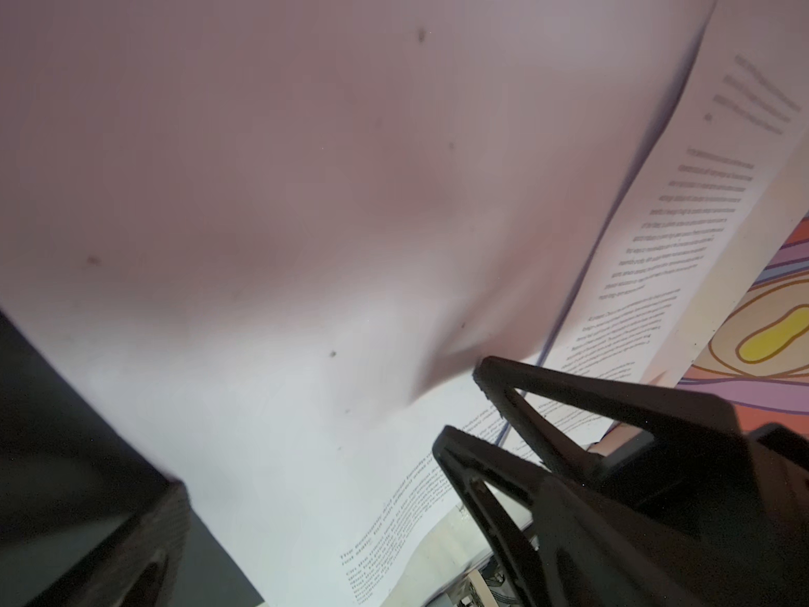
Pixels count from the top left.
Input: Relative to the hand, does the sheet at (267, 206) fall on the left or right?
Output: left
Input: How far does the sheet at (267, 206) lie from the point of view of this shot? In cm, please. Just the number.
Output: 7.1
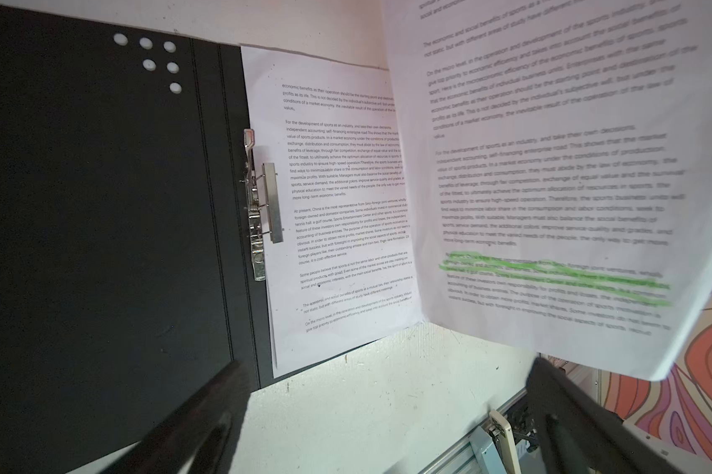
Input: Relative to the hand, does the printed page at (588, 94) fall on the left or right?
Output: right
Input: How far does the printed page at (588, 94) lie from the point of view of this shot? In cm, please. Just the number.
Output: 15.4
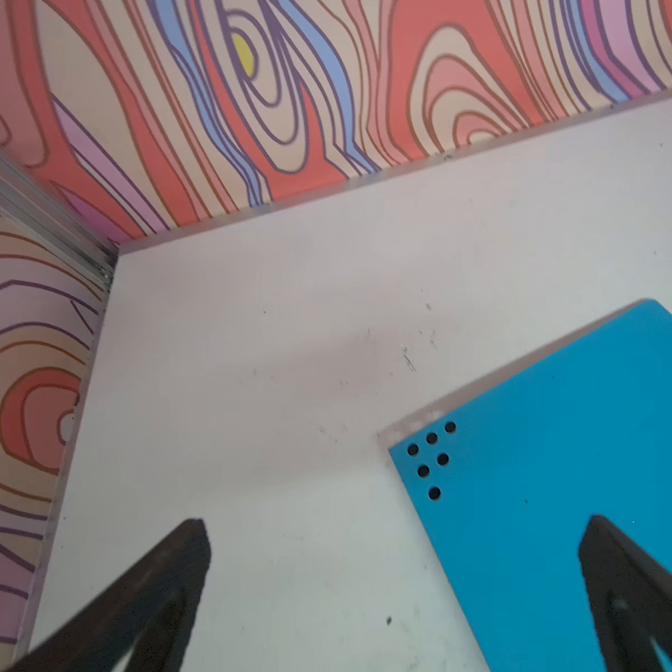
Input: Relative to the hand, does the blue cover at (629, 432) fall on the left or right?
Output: right
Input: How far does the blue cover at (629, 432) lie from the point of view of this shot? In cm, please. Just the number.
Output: 25.1
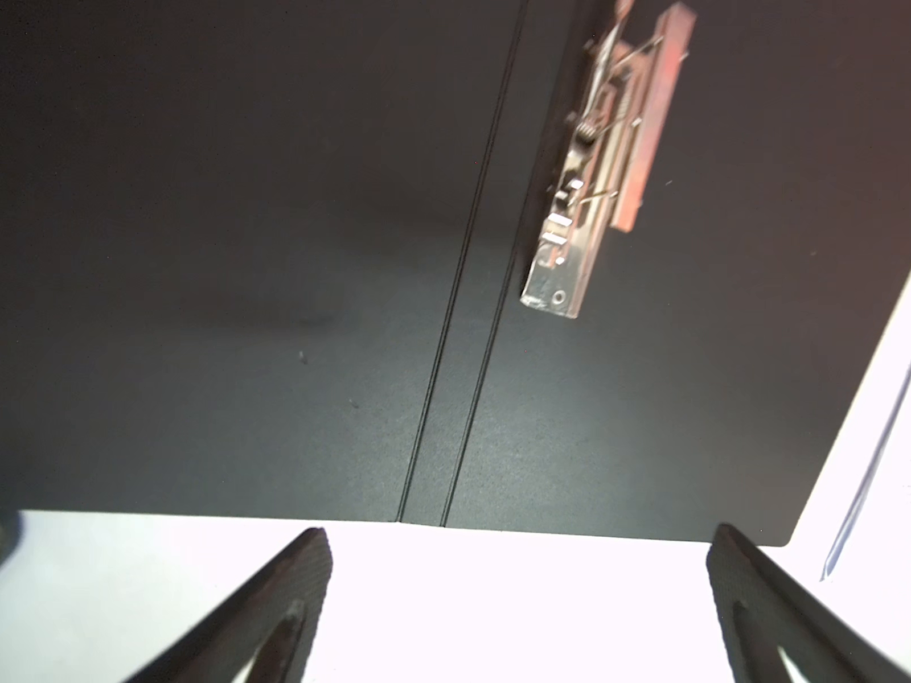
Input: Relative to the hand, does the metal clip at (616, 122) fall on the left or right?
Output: right
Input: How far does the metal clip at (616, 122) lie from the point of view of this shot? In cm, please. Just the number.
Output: 14.9
